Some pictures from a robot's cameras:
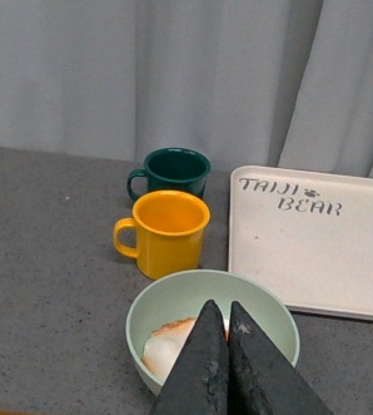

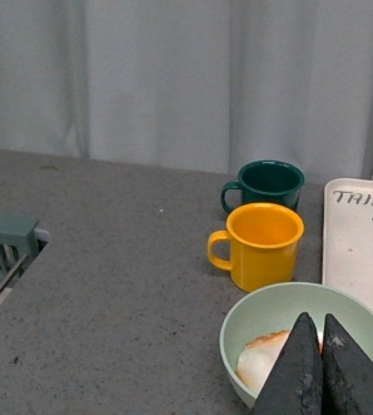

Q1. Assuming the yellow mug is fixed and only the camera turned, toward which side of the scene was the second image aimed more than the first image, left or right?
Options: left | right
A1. left

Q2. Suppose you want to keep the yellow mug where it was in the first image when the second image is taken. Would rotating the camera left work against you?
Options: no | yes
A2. yes

